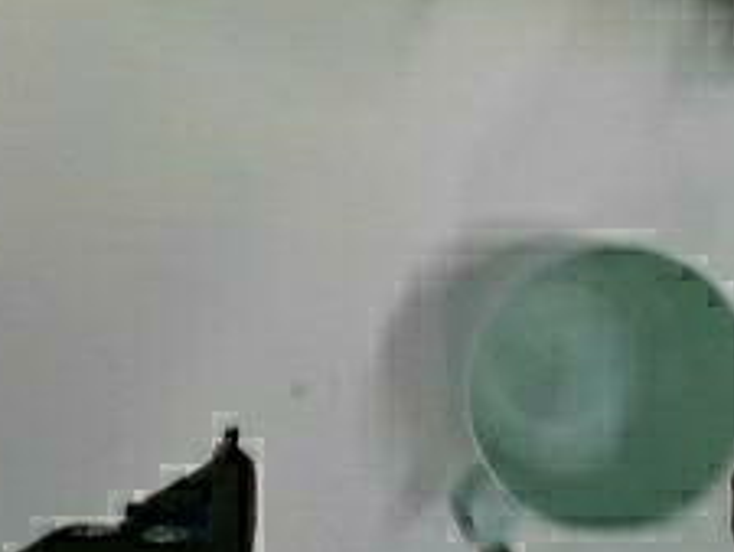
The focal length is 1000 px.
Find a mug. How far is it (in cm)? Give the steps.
Pixel: (601, 357)
Endpoints: (597, 242), (603, 526)
Size in pixels = sqrt((603 - 597)^2 + (526 - 242)^2) = 284 px
True size: about 12.2 cm
Depth = focal length * true size / size in pixels = 1000 * 12.2 / 284 = 43.0 cm
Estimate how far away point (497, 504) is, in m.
0.445
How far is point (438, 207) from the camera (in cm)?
45.6
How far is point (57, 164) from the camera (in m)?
0.450
